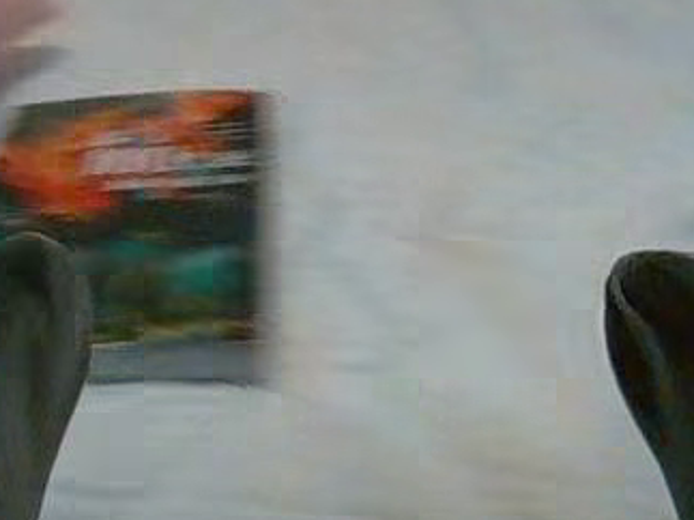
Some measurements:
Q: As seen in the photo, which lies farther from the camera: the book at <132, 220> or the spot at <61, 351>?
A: The book at <132, 220>
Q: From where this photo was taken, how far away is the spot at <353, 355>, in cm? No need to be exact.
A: Approx. 35 cm
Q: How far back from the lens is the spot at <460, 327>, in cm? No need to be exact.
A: Approx. 37 cm
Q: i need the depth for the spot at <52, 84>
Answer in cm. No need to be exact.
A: Approx. 51 cm
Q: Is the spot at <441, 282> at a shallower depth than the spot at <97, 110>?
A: Yes
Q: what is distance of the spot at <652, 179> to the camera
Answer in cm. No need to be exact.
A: Approx. 47 cm
